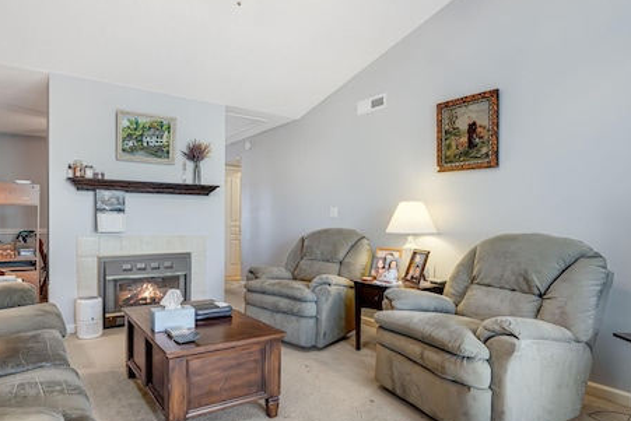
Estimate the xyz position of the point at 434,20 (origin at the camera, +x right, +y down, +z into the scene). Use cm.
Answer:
(107, -176, 388)

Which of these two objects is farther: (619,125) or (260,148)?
(260,148)

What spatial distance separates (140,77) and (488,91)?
10.7 feet

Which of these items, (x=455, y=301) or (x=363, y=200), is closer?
(x=455, y=301)

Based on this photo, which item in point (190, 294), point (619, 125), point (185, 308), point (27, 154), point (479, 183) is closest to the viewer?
point (185, 308)

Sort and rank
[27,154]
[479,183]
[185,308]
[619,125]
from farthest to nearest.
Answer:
[27,154]
[479,183]
[619,125]
[185,308]

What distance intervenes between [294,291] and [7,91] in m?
3.63

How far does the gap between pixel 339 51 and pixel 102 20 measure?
2.24 m

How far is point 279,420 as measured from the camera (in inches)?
87.1

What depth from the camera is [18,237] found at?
17.3 feet

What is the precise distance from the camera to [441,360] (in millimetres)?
2165

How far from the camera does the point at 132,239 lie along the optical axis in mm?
4060

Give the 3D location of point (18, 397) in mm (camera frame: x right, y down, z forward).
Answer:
(-1097, 692, 1334)

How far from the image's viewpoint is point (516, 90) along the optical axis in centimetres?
327

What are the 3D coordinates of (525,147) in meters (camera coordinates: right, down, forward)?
(1.57, -0.47, 3.21)

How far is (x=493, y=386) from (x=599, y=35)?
2404 millimetres

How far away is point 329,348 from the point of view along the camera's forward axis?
351cm

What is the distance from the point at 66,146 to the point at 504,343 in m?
3.96

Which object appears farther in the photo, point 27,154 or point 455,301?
point 27,154

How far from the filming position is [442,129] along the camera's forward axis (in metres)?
3.72

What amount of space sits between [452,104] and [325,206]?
6.31 ft

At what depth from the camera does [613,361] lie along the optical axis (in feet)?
9.00

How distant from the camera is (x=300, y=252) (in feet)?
14.7
